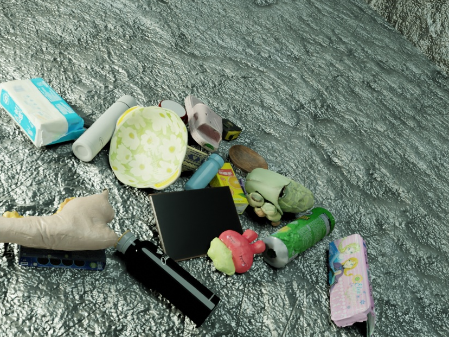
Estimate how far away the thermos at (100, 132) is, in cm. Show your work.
Edge pixels: (76, 157), (134, 99)
Physical size parallel to the image plane ≈ 19.1 cm
Size in pixels = √((134 - 76)² + (157 - 99)²) = 82 px
Focal length ≈ 500 px
Distance = focal length · physical size / size in pixels = 500 · 19.1 / 82 = 116.5 cm
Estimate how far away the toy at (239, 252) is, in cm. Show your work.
Edge pixels: (208, 249), (265, 249)
Physical size parallel to the image plane ≈ 11.7 cm
Size in pixels = 265 - 208 = 57 px
Distance = focal length · physical size / size in pixels = 500 · 11.7 / 57 = 102.6 cm
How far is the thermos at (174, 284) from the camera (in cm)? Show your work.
Edge pixels: (118, 240), (209, 313)
Physical size parallel to the image plane ≈ 21.3 cm
Size in pixels = √((209 - 118)² + (313 - 240)²) = 117 px
Distance = focal length · physical size / size in pixels = 500 · 21.3 / 117 = 91.0 cm
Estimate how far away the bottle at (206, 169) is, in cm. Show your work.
Edge pixels: (217, 153), (188, 190)
Physical size parallel to the image plane ≈ 11.0 cm
Size in pixels = √((217 - 188)² + (190 - 153)²) = 47 px
Distance = focal length · physical size / size in pixels = 500 · 11.0 / 47 = 117.0 cm
